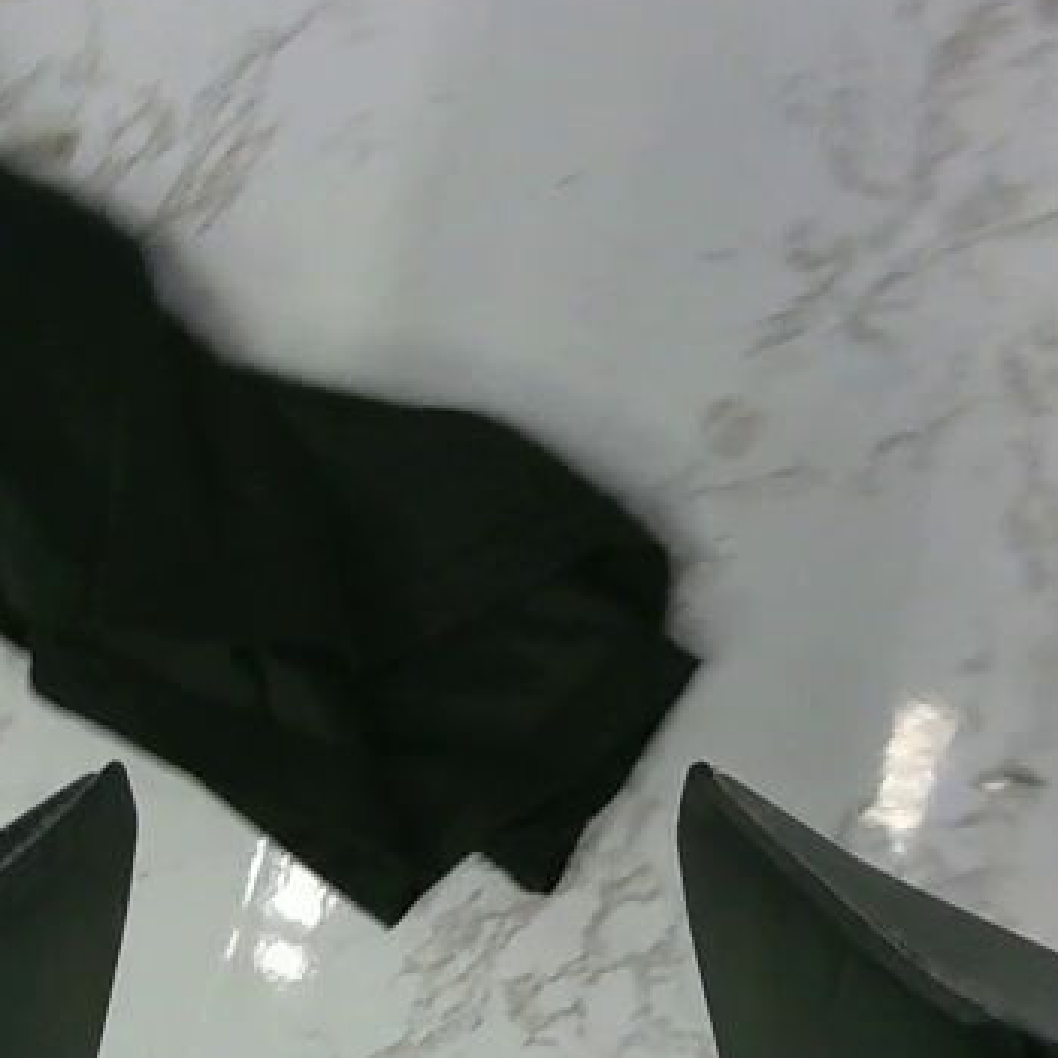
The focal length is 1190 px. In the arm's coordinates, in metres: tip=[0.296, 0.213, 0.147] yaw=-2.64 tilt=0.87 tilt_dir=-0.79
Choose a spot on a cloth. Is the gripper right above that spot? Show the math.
Cloth: pixel (367, 612)
Spot straight below the gripper: (582, 708)
Gap right in the image ≈ -0.050 m
Gap up in the image ≈ 0.023 m
Image right, in the arm's axes = (cos(yaw), sin(yaw)) = (cos(-2.64), sin(-2.64)) = (-0.877, -0.481)
Image up, in the arm's axes = (-sin(yaw), cos(yaw)) = (0.481, -0.877)
Move = gap right × image right + gap up × image up = -0.050 × (-0.877, -0.481) + 0.023 × (0.481, -0.877) = (0.055, 0.004) m
New position = tip + move = (0.296, 0.213) + (0.055, 0.004) = (0.351, 0.217) m
Length of the move = √(0.055² + 0.004²) = 0.055 m
Lined up (within 0.02 m)? 0.055 ≥ 0.02, so no
